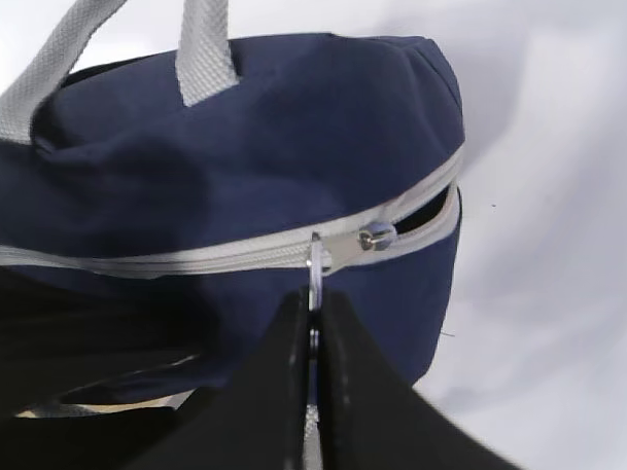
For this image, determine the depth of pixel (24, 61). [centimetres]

49.2 centimetres.

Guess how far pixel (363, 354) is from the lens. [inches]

3.5 inches.

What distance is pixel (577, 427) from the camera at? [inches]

12.1 inches.

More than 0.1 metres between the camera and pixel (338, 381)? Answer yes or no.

No.

